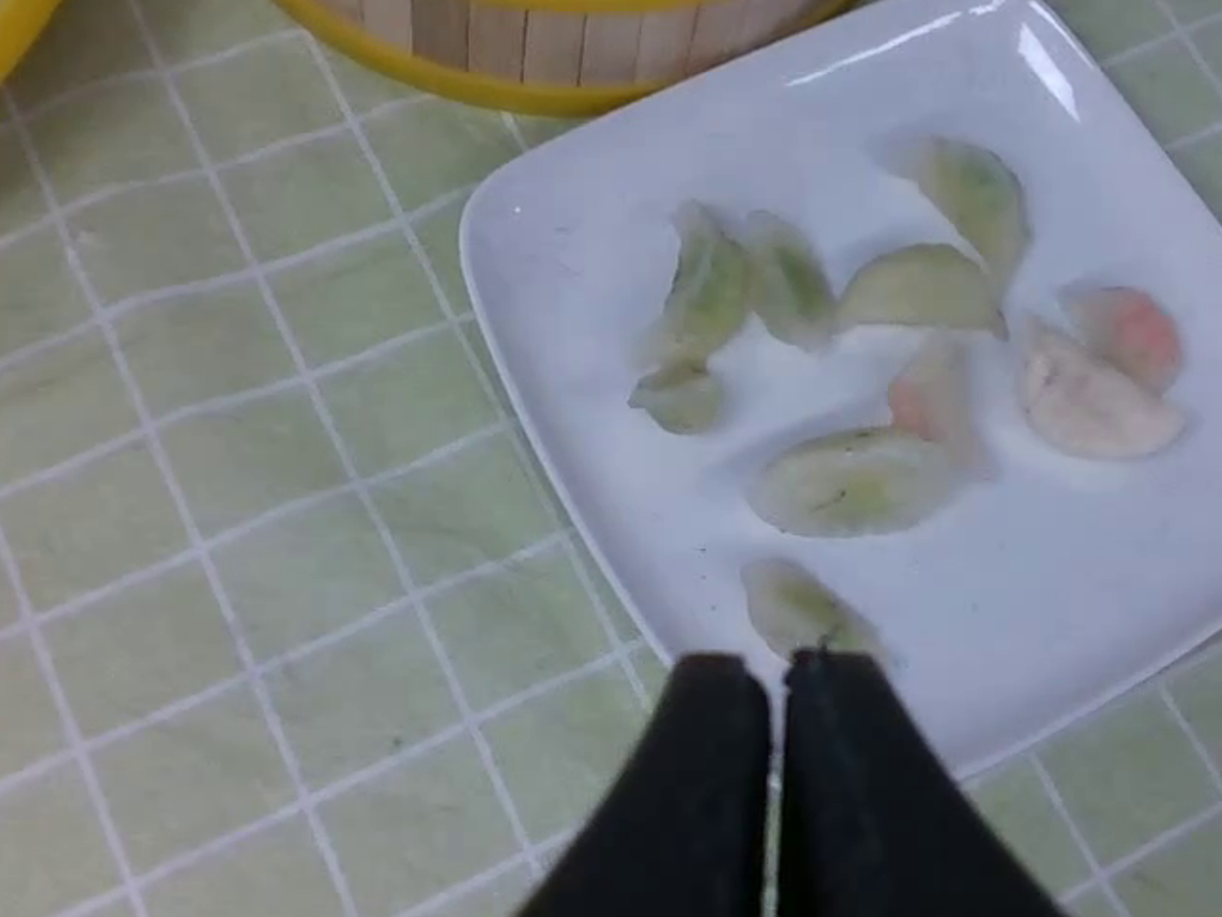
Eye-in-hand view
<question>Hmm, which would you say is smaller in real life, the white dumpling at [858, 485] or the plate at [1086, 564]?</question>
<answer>The white dumpling.</answer>
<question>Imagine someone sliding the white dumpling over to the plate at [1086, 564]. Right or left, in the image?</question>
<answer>Right.</answer>
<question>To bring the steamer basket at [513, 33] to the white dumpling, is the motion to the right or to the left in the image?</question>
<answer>Right.</answer>
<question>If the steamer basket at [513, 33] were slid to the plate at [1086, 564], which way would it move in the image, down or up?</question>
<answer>Down.</answer>
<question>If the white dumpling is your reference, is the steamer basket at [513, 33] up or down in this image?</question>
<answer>Up.</answer>
